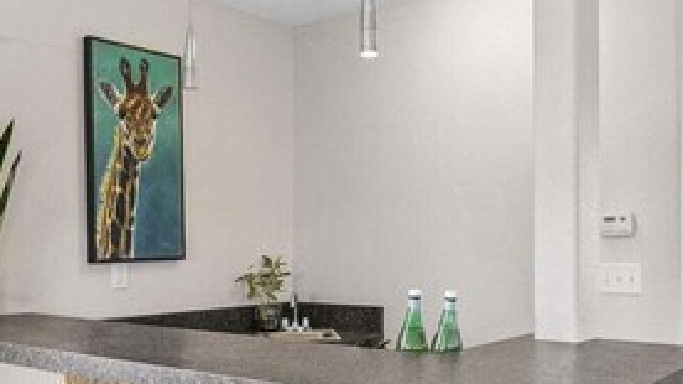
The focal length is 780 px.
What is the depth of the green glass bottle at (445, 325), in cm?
189.5
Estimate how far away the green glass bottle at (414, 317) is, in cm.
187.6
